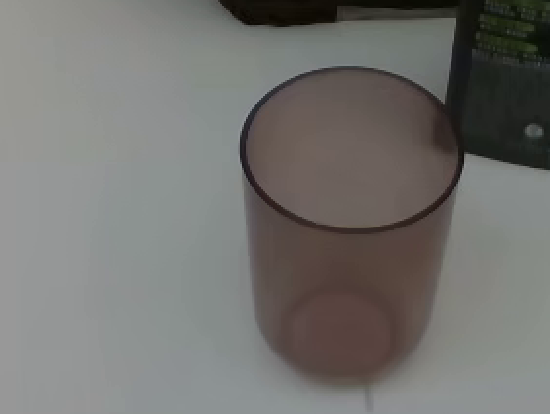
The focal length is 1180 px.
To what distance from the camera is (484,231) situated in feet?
1.521

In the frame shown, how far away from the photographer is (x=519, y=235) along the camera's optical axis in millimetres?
463

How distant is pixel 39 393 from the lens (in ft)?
1.357

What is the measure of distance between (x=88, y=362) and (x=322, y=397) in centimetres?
8.4

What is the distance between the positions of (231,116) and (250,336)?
0.111 metres

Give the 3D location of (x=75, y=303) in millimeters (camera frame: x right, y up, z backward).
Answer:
(-74, -36, -438)

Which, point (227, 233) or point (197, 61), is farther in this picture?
point (197, 61)

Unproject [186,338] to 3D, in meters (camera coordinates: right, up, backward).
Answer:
(-0.032, -0.048, -0.429)

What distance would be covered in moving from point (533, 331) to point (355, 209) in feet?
0.295

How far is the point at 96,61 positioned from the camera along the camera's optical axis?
0.520m

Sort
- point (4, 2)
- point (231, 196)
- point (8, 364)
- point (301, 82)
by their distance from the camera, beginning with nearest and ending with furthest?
point (301, 82), point (8, 364), point (231, 196), point (4, 2)

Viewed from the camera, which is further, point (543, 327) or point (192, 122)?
point (192, 122)

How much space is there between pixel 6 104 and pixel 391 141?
0.629 feet

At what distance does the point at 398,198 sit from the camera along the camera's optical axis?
0.383 m

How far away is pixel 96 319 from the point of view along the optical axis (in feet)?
1.424

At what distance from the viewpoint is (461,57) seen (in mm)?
451

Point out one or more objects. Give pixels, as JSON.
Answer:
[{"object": "upright cup", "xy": [350, 227]}]

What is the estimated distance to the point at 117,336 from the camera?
42.9 centimetres
